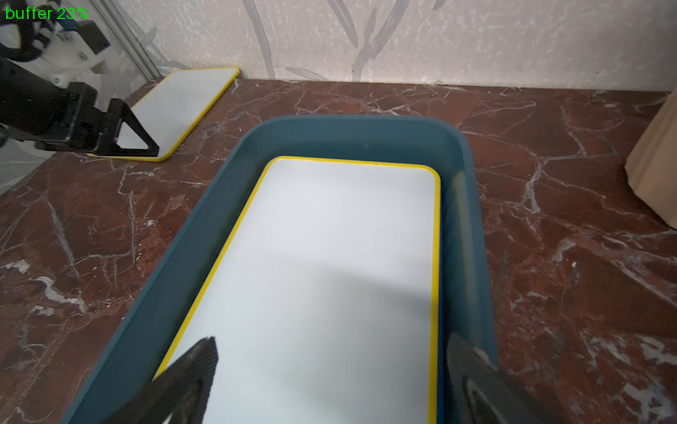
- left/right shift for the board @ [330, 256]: Left: 0.2 cm.
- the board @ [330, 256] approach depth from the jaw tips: 12.4 cm.
